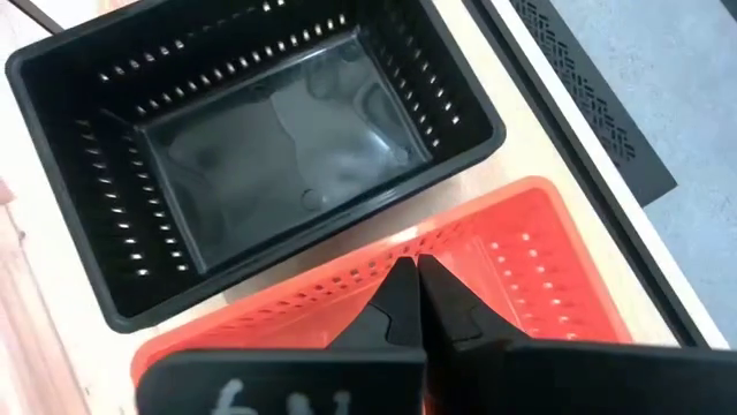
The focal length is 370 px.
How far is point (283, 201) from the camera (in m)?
0.198
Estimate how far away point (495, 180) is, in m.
0.212
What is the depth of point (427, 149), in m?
0.202
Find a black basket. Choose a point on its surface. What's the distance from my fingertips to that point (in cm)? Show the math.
Where the fingertips would meet: pixel (410, 272), depth: about 10.9 cm
Black basket: pixel (238, 121), depth: about 20.6 cm
Ahead = object depth - fingertip depth = 20.6 - 10.9 = 9.7 cm
Right of the fingertips: about -8.6 cm
Down from the fingertips: about -6.7 cm
Straight-line distance = sqrt(ahead^2 + right^2 + down^2) = sqrt(9.7^2 + (-8.6)^2 + (-6.7)^2) = 14.6 cm
